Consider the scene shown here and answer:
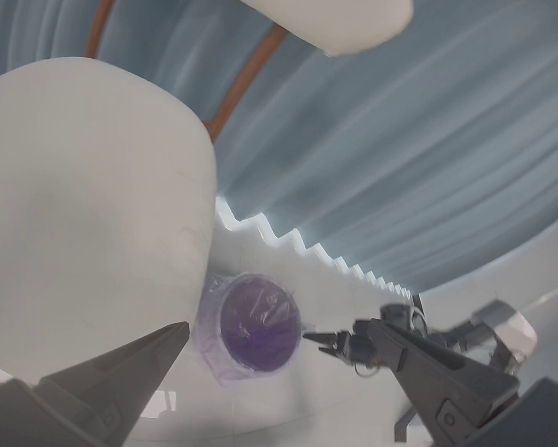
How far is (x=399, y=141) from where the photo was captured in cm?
49.9

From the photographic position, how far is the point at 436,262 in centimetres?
119.0

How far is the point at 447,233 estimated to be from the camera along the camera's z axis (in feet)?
2.915

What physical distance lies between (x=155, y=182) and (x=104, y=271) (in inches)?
3.67

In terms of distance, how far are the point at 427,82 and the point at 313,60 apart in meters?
0.345

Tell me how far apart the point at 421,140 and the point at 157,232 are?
0.661 m

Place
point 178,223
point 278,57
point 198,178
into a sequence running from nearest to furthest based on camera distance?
point 178,223 → point 198,178 → point 278,57

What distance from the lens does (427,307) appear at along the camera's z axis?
1717 mm

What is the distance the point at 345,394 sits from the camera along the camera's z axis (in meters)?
0.688

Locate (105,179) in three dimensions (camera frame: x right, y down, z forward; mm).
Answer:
(-151, -40, 130)

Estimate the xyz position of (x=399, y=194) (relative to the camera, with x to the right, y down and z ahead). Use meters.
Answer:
(0.473, -0.114, 0.679)

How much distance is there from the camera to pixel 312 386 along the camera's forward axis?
2.025ft

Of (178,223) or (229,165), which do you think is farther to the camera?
(229,165)

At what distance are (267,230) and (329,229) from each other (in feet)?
0.961

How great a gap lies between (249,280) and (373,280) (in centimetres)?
132.3

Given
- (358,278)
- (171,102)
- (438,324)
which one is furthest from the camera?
(438,324)

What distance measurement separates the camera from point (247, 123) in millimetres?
441

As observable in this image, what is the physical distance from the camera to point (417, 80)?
15.07 inches

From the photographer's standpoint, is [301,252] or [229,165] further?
[301,252]

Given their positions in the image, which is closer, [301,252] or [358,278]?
[301,252]

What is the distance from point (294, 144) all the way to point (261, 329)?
52.0 centimetres

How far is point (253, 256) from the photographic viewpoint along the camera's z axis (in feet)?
2.581

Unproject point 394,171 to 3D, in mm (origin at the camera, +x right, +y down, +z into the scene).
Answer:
(443, -199, 660)
